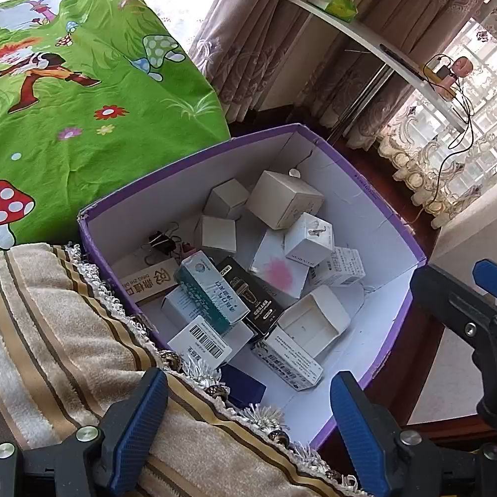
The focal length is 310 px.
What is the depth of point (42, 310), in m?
0.116
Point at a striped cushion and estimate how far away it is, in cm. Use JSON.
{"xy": [16, 354], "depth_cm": 9.3}
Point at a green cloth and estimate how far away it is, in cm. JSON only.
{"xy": [38, 155], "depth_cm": 20.5}
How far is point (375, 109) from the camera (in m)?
1.241
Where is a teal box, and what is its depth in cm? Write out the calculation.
Pixel: (218, 303)
Endpoints: (184, 260), (234, 323)
Span in the image = √((234 − 184)² + (323 − 260)²) = 80 px
Physical span ≈ 7.0 cm
Depth = focal length × physical span ÷ span in the image = 310 × 7.0 ÷ 80 = 27.1 cm
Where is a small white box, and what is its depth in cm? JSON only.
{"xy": [309, 238], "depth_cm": 31.8}
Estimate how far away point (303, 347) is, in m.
0.339
